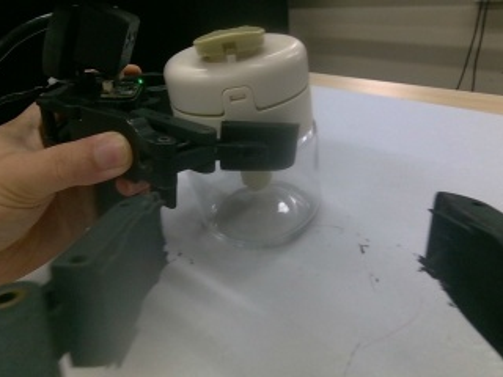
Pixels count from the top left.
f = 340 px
| the pale yellow flat handle at pixel (230, 40) breadth | 1.4cm. |
| est. length of the pale yellow flat handle at pixel (230, 40) | 3.0cm. |
| camera-to-cream plastic lid at pixel (233, 79) distance | 15.6cm. |
| the pale yellow flat handle at pixel (230, 40) depth estimate | 15.4cm. |
| 3D distance between the pale yellow flat handle at pixel (230, 40) and the cream plastic lid at pixel (233, 79) | 1.8cm. |
